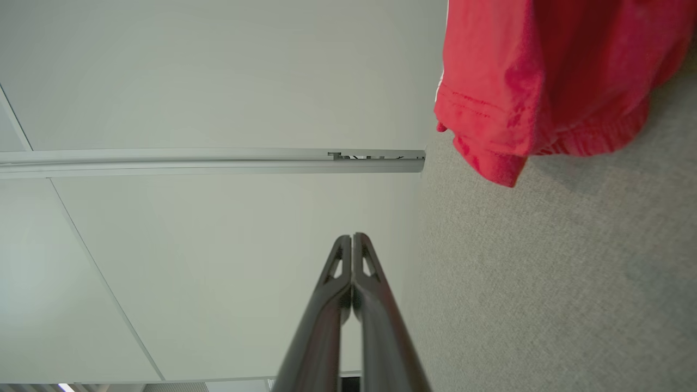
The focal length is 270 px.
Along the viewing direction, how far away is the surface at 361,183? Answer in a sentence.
The distance between the lens and the surface at 361,183 is 69.1 cm.
